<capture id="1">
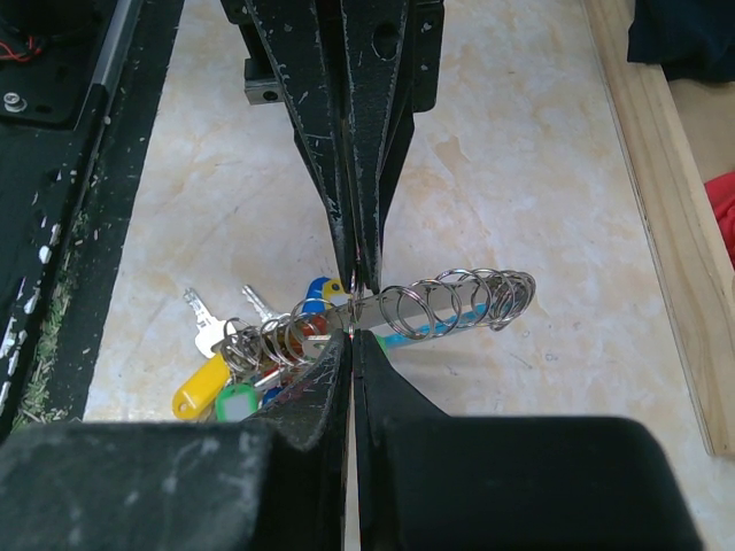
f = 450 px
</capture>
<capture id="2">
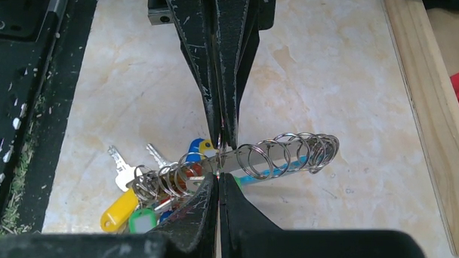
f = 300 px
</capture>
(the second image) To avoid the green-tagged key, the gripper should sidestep right.
